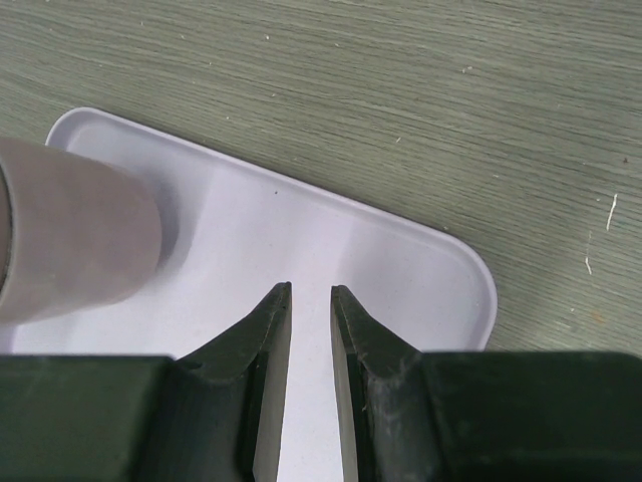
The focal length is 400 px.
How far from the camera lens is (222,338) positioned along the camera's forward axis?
9.2cm

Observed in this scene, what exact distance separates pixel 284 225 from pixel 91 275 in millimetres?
102

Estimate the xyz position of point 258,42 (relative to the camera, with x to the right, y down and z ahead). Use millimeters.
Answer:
(-34, -122, 236)

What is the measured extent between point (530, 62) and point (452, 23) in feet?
0.143

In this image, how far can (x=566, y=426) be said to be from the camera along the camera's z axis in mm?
30

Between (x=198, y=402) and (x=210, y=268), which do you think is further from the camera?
(x=210, y=268)

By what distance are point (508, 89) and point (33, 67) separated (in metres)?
0.330

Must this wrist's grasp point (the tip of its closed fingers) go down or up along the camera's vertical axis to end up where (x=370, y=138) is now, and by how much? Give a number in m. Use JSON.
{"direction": "up", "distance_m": 0.076}

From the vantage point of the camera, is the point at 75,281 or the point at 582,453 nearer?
the point at 582,453

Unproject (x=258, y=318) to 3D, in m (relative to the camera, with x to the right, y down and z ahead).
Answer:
(-0.015, 0.020, 0.106)

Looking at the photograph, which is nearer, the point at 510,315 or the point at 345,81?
the point at 510,315

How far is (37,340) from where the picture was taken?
29.2 centimetres

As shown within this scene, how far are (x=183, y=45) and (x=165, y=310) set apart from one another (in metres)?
0.172

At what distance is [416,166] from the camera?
20.7 cm

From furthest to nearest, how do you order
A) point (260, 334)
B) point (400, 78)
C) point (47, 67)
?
point (47, 67)
point (400, 78)
point (260, 334)

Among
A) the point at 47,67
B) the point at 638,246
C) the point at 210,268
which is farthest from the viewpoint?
the point at 47,67

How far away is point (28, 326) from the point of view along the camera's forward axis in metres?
0.295

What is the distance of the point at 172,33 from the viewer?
0.255 metres

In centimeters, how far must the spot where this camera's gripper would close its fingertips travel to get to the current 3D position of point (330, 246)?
7.4

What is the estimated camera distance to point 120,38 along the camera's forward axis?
0.882 feet

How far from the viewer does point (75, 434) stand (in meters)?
0.030

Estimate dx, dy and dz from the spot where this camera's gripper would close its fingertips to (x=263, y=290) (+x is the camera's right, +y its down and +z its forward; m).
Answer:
(-0.029, 0.009, 0.084)

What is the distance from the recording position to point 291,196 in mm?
227

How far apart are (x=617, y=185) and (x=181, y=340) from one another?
0.253 metres

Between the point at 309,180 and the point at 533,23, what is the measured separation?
13.5 centimetres

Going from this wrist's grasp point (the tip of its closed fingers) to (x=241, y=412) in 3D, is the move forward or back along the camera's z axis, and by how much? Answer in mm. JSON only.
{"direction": "back", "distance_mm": 92}

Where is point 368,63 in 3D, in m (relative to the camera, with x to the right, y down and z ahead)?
(0.029, -0.100, 0.215)
